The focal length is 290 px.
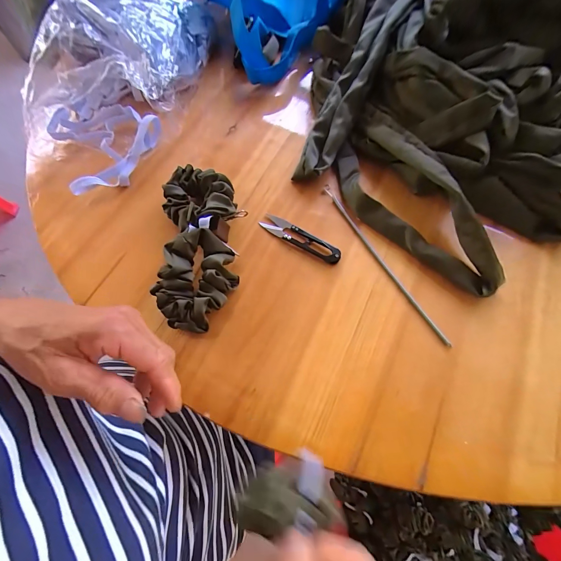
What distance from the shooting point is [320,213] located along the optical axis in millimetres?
349

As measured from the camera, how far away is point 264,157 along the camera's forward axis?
398 millimetres

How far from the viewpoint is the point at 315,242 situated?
324 mm

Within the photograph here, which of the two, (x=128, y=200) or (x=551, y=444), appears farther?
(x=128, y=200)

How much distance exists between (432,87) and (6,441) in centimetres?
48.2

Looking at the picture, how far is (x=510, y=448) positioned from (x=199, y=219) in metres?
0.348

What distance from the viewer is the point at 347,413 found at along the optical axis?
0.257 metres

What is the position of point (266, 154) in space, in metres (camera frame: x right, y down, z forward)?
(-0.020, -0.175, 0.398)

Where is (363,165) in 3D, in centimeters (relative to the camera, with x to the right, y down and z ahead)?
(10.9, -15.2, 37.6)

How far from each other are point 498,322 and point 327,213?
211 mm

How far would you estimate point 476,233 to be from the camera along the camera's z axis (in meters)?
0.282

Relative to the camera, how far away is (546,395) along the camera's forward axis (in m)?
0.254

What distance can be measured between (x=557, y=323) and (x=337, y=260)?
0.218m

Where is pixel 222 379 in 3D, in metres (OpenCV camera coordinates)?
(-0.055, 0.094, 0.272)

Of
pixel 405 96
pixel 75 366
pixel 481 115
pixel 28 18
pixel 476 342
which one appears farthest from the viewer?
pixel 28 18

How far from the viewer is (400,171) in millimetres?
349

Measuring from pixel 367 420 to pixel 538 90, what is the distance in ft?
1.232

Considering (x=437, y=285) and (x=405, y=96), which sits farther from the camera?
(x=405, y=96)

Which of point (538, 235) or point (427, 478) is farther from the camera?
point (538, 235)

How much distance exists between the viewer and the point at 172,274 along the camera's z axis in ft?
0.905

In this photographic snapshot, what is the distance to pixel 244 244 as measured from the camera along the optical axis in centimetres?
33.7

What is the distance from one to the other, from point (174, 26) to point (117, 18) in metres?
0.077

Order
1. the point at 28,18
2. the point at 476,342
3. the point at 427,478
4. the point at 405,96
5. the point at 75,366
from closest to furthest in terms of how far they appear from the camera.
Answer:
the point at 75,366, the point at 427,478, the point at 476,342, the point at 405,96, the point at 28,18
